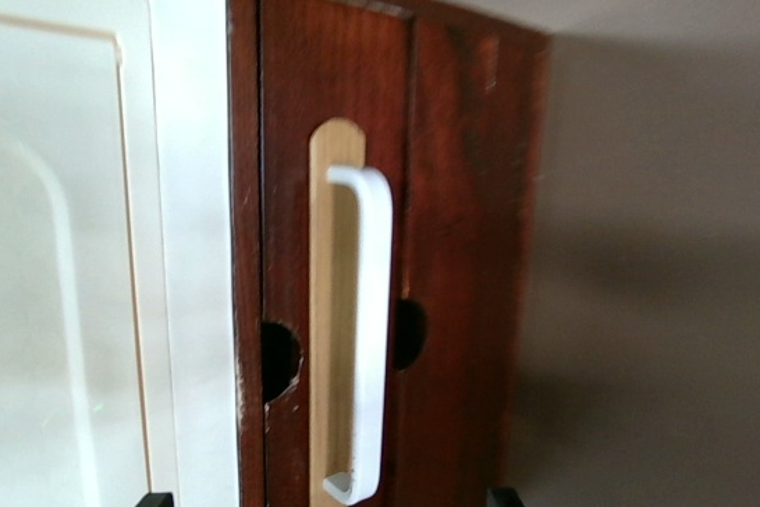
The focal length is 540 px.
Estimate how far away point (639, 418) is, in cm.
31.5
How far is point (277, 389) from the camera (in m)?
0.27
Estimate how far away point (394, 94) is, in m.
0.26
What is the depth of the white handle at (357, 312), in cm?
26.8
